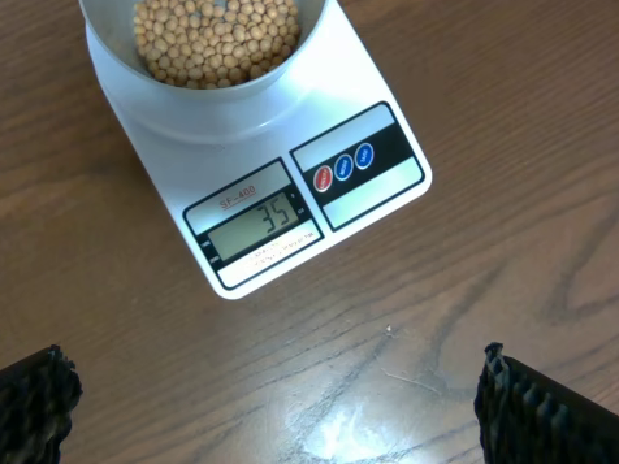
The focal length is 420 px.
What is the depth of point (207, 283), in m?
0.265
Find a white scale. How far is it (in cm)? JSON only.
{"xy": [284, 160], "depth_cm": 25.1}
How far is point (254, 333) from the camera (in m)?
0.263
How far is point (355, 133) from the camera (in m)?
0.254
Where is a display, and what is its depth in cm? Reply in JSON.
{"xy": [269, 216], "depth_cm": 25.2}
